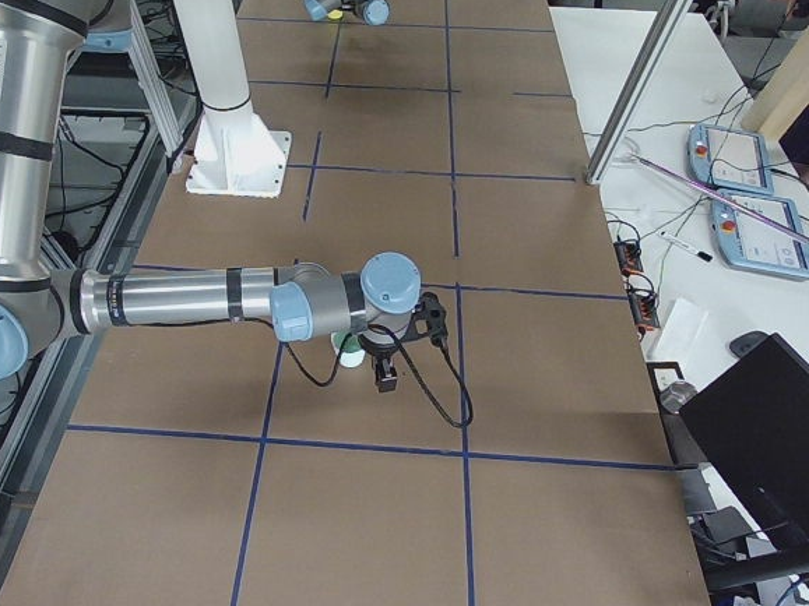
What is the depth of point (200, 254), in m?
1.300
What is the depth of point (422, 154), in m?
1.516
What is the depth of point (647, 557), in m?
0.904
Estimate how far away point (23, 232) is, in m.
0.579
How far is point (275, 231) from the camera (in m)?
1.344
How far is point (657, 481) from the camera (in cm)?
97.7
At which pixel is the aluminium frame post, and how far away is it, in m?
(640, 88), 1.185 m
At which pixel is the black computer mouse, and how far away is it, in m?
(739, 345), 1.218 m
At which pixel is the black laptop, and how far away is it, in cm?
(749, 429), 84.1 cm
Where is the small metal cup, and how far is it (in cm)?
(675, 395), 108.8 cm
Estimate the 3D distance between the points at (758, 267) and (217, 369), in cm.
141.6
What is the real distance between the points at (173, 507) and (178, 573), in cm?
11.2
